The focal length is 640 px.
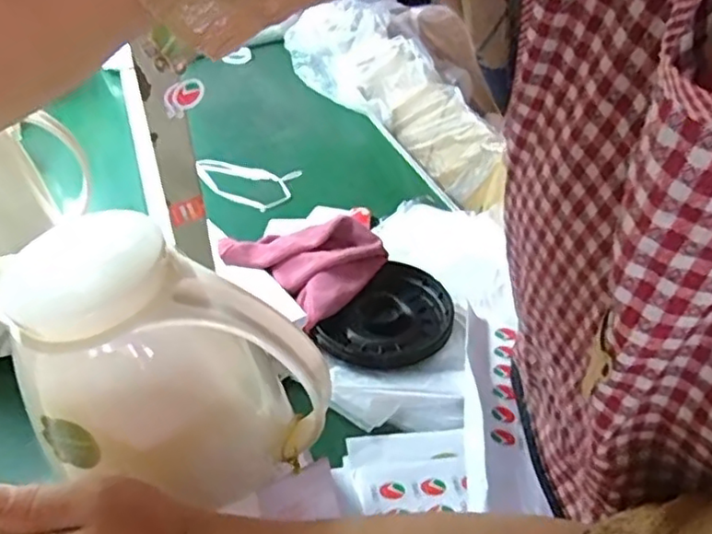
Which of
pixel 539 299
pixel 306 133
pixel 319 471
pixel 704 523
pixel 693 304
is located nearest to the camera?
pixel 693 304

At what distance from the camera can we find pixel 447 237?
0.749 meters

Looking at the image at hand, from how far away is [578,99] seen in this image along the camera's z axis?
0.847ft

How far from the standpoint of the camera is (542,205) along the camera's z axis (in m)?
0.296

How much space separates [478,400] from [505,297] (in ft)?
0.502

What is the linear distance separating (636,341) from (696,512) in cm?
6.7

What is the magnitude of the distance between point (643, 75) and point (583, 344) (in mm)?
127

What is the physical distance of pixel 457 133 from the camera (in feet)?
2.825

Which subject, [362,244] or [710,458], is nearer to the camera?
[710,458]

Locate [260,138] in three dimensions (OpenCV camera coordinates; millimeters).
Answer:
(-147, -197, 976)

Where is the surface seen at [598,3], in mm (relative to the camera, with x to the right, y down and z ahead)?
(86, -94, 235)

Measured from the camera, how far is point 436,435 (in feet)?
1.790

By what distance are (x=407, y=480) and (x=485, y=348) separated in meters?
0.149

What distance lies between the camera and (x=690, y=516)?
22.6 centimetres

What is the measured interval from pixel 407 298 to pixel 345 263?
76 mm

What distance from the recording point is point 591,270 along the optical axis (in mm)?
280

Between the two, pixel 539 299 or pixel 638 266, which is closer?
pixel 638 266

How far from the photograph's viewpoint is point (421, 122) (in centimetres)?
94.4

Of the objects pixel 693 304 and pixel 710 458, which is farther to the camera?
pixel 710 458

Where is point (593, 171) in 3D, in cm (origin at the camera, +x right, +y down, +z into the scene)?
(9.4, -3.8, 26.3)

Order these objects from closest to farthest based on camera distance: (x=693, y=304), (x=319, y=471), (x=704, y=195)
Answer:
(x=704, y=195), (x=693, y=304), (x=319, y=471)

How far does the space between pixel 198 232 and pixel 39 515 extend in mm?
298

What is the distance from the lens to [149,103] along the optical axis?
457 mm
